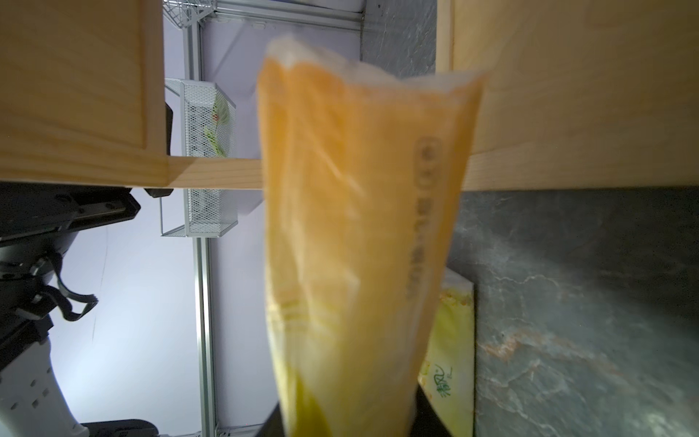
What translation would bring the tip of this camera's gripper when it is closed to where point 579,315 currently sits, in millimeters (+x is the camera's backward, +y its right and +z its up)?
(-13, 95, 9)

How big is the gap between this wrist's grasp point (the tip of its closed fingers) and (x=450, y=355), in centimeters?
9.9

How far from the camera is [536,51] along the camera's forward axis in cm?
10.5

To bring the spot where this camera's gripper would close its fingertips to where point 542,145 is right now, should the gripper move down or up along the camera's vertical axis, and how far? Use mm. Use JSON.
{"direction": "up", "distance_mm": 77}

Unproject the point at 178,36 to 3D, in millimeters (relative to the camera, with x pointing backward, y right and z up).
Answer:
(-558, -391, 376)

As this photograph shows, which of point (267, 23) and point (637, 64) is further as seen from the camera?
point (267, 23)

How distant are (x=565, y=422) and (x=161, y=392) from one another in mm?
830

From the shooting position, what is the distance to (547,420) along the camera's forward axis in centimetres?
12.2

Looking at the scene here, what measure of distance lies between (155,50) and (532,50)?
0.636ft

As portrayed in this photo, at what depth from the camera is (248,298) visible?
2.063 feet

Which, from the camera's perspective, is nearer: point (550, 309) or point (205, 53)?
point (550, 309)

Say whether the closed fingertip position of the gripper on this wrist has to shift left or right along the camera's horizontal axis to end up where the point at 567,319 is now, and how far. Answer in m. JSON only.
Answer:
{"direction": "right", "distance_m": 0.095}

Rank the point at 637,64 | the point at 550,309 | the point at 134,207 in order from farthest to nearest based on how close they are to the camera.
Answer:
the point at 134,207, the point at 550,309, the point at 637,64

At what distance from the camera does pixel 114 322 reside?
584 millimetres

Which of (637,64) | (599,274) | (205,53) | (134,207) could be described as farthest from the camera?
(205,53)

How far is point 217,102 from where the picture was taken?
46.3cm

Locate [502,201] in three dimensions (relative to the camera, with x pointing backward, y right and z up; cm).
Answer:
(-14.8, 9.3, 0.7)

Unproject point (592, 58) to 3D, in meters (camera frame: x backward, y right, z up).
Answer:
(-0.085, 0.084, 0.050)

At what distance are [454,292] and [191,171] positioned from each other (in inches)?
7.41

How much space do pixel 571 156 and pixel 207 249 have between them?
26.51 inches

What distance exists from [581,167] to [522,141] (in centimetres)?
2.9

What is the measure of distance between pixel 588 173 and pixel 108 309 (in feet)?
2.792

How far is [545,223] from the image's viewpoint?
0.399 feet

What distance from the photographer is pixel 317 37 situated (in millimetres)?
592

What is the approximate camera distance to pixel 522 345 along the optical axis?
13.5 centimetres

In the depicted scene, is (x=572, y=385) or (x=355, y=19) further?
(x=355, y=19)

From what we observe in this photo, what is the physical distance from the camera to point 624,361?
3.61 inches
